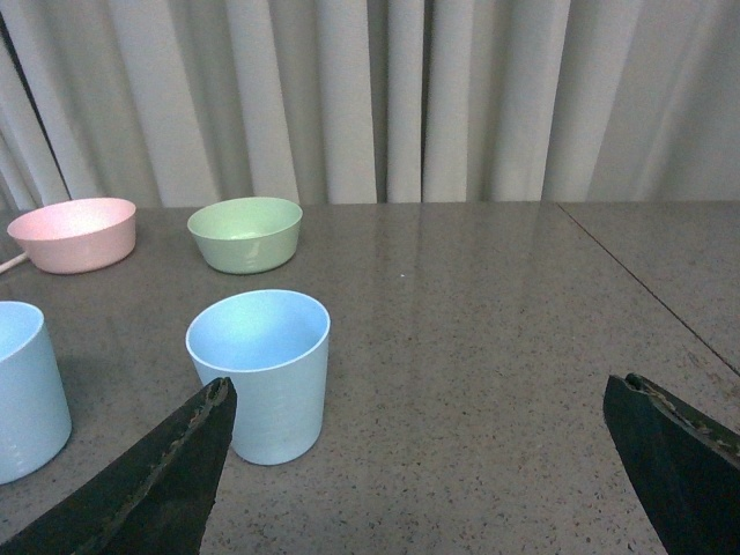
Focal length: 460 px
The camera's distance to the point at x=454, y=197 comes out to 650 mm.
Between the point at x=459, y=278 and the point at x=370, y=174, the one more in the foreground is the point at x=459, y=278.
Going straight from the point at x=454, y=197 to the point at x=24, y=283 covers 520 mm.
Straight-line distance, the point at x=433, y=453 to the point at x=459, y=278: 220 mm.
